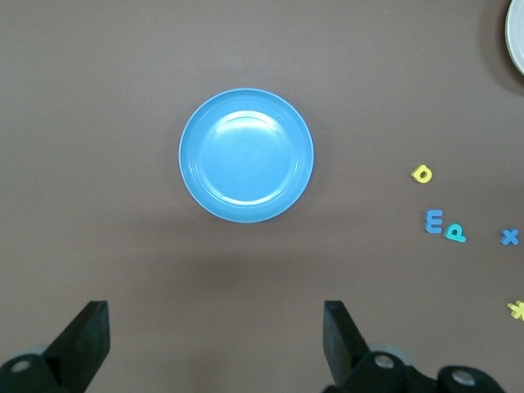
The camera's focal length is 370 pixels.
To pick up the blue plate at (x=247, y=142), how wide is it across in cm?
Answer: around 19.7 cm
